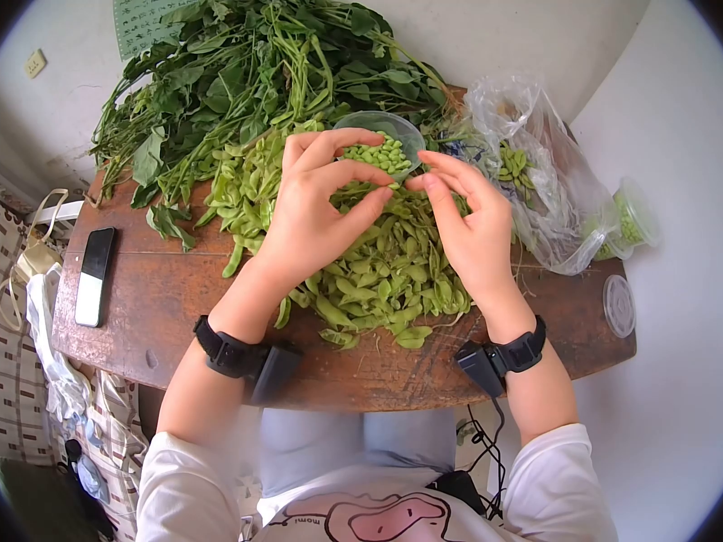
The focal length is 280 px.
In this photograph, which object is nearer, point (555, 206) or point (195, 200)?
point (195, 200)

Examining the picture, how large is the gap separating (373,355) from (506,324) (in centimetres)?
14.5

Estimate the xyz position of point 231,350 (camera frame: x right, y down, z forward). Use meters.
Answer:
(-0.111, 0.068, 0.212)

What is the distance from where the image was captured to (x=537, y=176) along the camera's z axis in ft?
1.248

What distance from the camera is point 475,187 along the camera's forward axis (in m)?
0.209

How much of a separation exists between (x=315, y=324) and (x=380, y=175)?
17.2cm

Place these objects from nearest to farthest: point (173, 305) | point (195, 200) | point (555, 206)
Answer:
point (173, 305), point (195, 200), point (555, 206)

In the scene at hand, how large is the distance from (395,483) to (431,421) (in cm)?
15.6

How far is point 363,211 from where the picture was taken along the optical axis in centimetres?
22.3

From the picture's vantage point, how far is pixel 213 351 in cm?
20.8

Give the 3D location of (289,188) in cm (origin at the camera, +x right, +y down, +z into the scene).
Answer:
(-5.5, -6.3, 20.1)

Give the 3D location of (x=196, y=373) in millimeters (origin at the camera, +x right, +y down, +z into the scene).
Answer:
(-148, 92, 204)

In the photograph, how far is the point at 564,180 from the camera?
1.272 ft

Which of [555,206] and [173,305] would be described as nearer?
[173,305]

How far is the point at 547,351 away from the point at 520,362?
0.130 feet

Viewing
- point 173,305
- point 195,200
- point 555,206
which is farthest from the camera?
point 555,206

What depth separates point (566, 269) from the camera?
1.035 feet

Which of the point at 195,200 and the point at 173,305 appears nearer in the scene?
the point at 173,305

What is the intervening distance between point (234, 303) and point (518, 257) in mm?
361

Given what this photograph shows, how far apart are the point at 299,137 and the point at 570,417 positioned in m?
0.412

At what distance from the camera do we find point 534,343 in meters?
0.229

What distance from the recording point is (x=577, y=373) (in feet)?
0.996

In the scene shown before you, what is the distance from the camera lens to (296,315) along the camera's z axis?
0.987 ft
